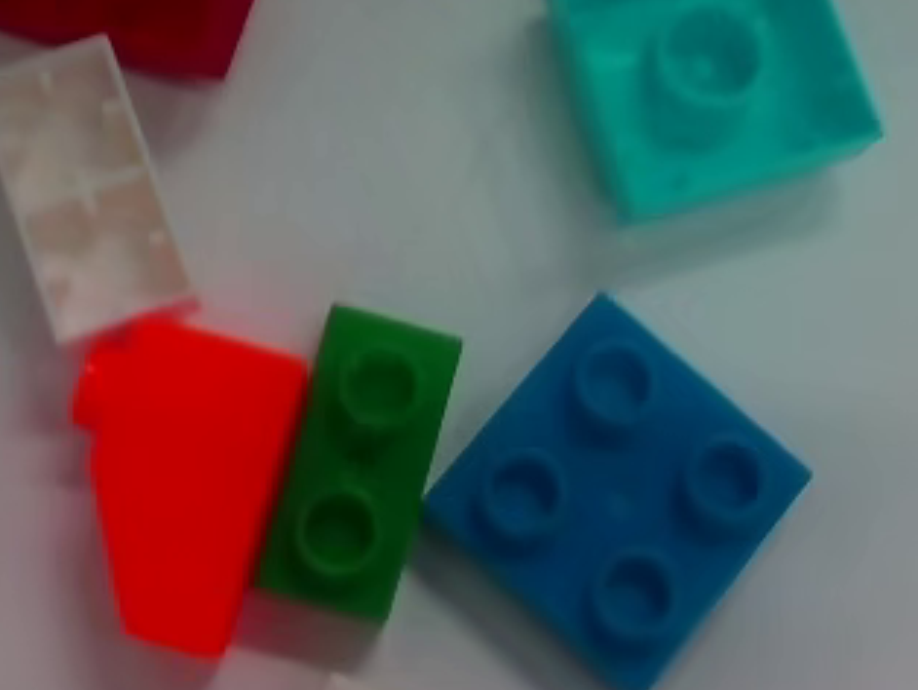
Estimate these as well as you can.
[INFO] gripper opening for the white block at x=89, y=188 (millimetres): 16
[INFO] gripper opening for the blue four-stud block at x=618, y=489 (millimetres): 31
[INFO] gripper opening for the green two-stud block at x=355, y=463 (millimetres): 14
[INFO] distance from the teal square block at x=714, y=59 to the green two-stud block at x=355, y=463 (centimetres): 6.4
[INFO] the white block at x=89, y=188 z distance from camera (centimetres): 19.6
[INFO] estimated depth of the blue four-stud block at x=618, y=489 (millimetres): 194
